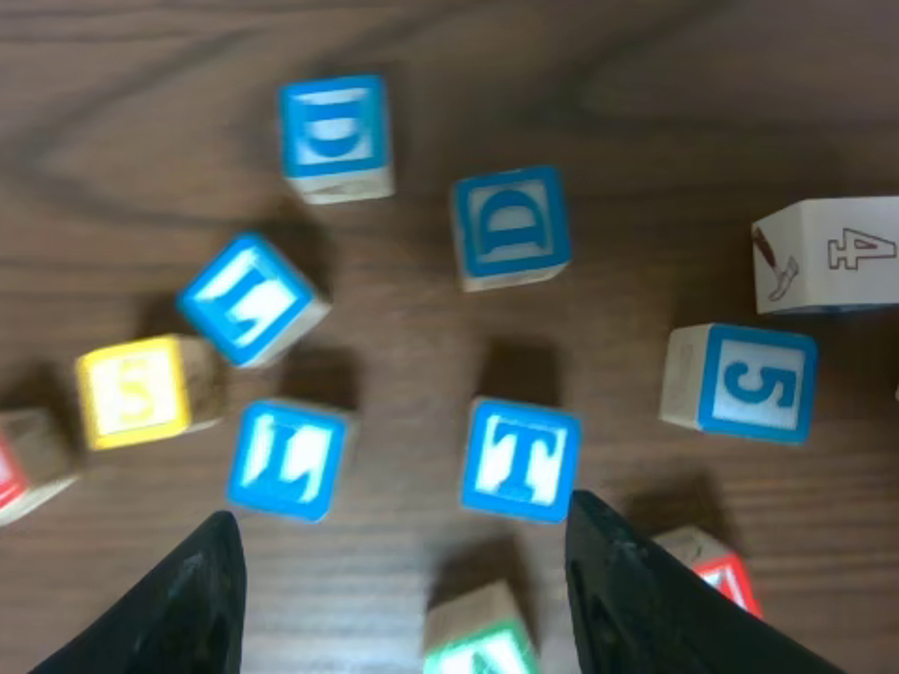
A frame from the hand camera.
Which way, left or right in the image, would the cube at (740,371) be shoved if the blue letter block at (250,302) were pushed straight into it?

right

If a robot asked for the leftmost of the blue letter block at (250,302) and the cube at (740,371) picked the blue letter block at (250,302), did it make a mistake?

no

